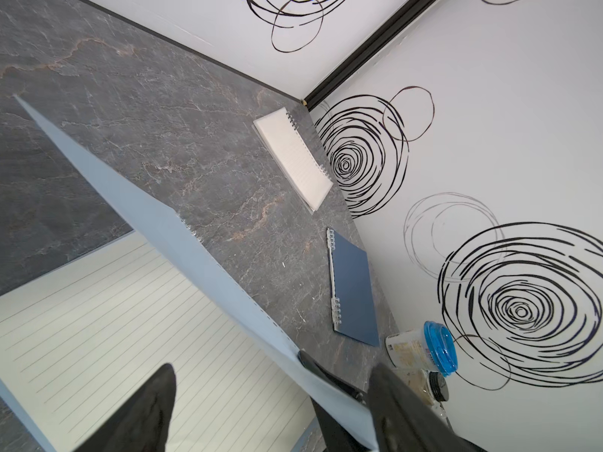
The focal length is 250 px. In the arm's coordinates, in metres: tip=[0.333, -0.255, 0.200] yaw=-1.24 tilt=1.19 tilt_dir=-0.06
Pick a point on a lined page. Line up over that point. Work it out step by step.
Lined page: at (74, 338)
Going straight down, the gripper lands at: (116, 387)
Error right in the picture ≈ -0.041 m
Error up in the picture ≈ 0.032 m
Picture right, in the arm's axes = (cos(yaw), sin(yaw)) = (cos(-1.24), sin(-1.24)) = (0.325, -0.946)
Picture up, in the arm's axes = (-sin(yaw), cos(yaw)) = (0.946, 0.325)
Move = error right × picture right + error up × picture up = -0.041 × (0.325, -0.946) + 0.032 × (0.946, 0.325) = (0.017, 0.049) m
Target = tip + move = (0.333, -0.255) + (0.017, 0.049) = (0.350, -0.206) m
Distance to move = √(0.017² + 0.049²) = 0.052 m
Already lined up (within 0.02 m)? 0.052 ≥ 0.02, so no
